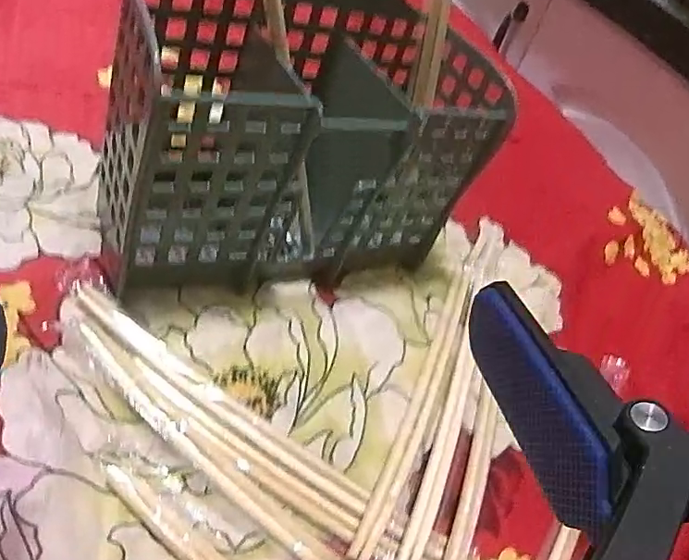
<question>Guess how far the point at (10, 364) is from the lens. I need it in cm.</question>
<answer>Around 18.9 cm</answer>
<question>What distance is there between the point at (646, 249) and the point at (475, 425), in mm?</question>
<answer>Around 268 mm</answer>
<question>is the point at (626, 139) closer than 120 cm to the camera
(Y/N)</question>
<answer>Y</answer>
